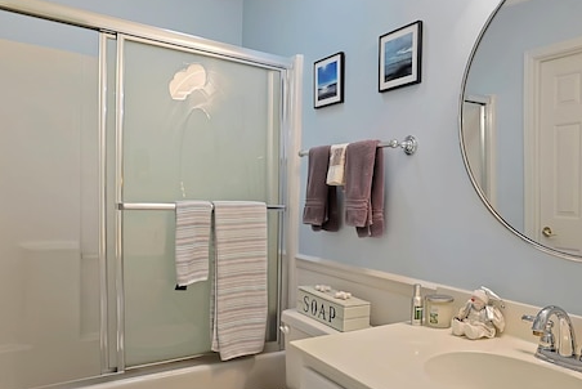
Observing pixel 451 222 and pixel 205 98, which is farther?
pixel 205 98

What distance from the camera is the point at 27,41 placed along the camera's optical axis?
2216 mm

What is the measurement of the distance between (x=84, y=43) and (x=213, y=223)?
1.17 metres

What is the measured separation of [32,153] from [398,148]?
172cm

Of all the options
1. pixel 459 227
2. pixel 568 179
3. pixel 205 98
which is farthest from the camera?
pixel 205 98

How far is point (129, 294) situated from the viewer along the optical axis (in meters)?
1.87

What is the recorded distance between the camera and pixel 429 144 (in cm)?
145

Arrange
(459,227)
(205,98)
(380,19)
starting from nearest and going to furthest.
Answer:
1. (459,227)
2. (380,19)
3. (205,98)

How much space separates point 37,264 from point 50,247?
91mm

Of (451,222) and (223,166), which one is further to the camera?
(223,166)

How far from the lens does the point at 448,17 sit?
1.38m

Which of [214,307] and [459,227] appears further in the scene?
[214,307]

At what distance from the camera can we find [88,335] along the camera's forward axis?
2.09 metres

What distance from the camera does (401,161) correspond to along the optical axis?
1553 millimetres

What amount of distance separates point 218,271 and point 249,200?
0.35 meters

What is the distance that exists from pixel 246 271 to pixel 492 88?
1251mm

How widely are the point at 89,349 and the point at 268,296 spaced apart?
815 mm

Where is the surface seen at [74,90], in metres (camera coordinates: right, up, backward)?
(-1.06, 0.51, -2.28)

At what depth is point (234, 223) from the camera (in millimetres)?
1957

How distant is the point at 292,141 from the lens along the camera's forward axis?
7.09ft

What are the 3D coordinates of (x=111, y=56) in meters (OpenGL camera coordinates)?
(-0.70, 0.54, -1.80)

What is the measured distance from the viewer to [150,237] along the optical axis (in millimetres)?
1887

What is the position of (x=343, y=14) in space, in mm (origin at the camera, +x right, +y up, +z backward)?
(224, 764, -1876)
